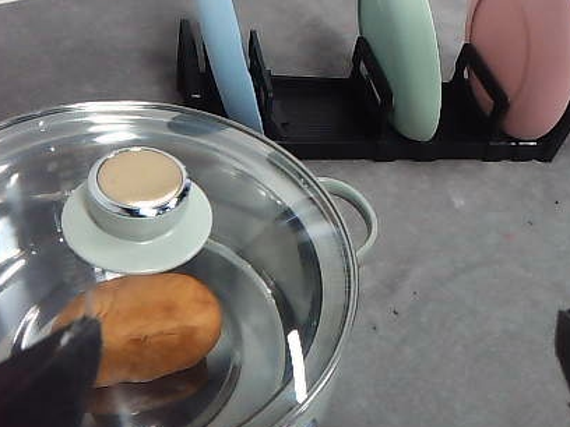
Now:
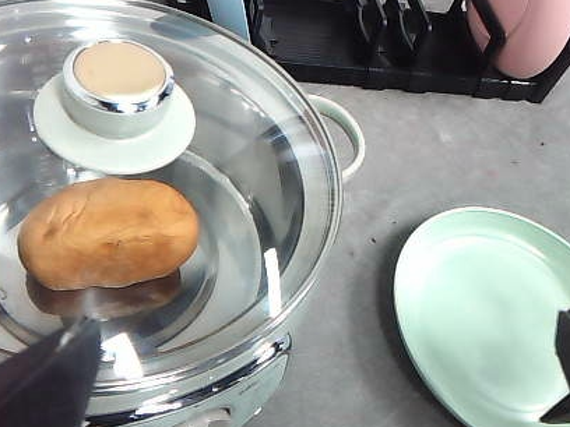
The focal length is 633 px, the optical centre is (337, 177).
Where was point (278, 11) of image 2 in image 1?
[288, 94]
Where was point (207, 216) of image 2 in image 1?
[230, 304]
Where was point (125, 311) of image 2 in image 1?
[154, 404]
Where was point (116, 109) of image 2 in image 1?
[138, 214]
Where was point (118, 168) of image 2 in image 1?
[141, 268]
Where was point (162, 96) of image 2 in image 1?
[181, 197]
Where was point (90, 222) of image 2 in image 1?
[116, 320]
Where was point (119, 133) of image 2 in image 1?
[141, 235]
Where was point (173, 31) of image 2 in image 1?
[189, 128]
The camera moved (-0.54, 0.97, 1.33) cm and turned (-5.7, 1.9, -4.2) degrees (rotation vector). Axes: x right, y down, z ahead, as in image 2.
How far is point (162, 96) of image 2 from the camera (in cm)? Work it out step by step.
Match in image 1: (181, 197)
Lens distortion: small
Without the rotation = (181, 197) rotated by (5.7, -1.9, 4.2) degrees = (159, 121)
Disparity in y = 121 - 96 = 25 px
Pixels from centre = 121 - 177 = -56 px
Depth = (focal length × move down - pixels from centre × move ahead) / disparity = (633 × 0.97 - (-56) × 1.33) / 25 = (614.01 - (-74.48)) / 25 = 688.49 / 25 = 27.5 cm
